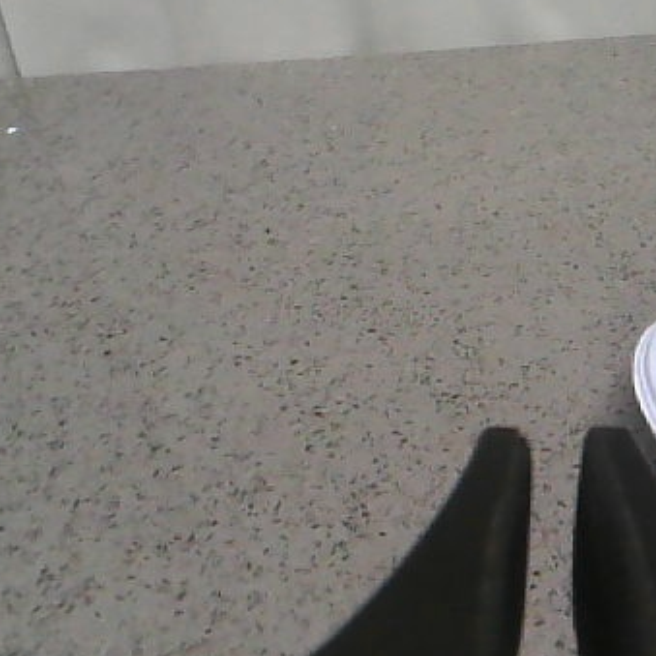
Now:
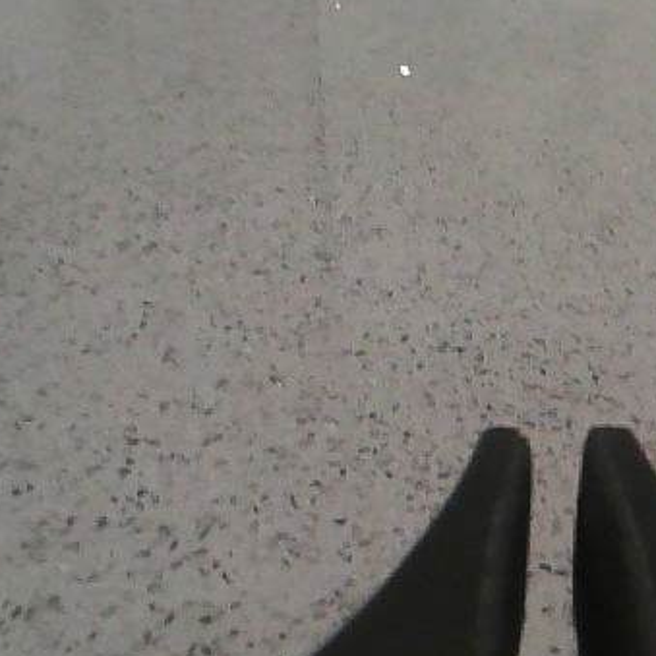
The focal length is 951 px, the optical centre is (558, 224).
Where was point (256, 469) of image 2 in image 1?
out of view
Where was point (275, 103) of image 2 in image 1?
out of view
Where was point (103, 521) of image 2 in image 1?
out of view
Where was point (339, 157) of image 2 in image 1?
[39, 458]
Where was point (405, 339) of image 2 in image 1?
out of view
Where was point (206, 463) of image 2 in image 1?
out of view
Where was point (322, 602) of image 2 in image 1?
out of view
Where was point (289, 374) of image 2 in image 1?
out of view
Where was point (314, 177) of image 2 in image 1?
[6, 506]
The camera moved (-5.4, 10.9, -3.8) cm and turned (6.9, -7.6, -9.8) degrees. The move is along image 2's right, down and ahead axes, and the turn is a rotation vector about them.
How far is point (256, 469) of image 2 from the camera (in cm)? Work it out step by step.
Same point in image 1: out of view, so can't triangulate
Depth by eye ≈ 20.7 cm
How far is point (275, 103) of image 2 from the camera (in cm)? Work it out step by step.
Same point in image 1: out of view, so can't triangulate
Depth by eye ≈ 38.9 cm
